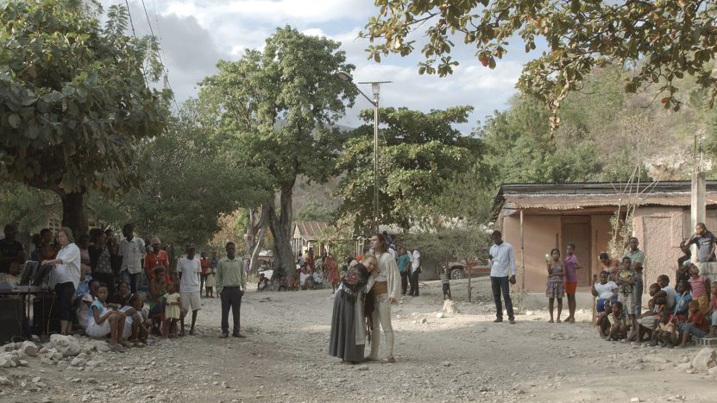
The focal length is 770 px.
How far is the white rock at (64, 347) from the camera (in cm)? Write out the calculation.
Edges: (48, 344), (80, 344)
True size ≈ 38.5 cm
Apparent size = 80 − 48 = 32 px
Distance from the camera = focal length × true size ÷ apparent size = 770 × 38.5 ÷ 32 = 926.4 cm
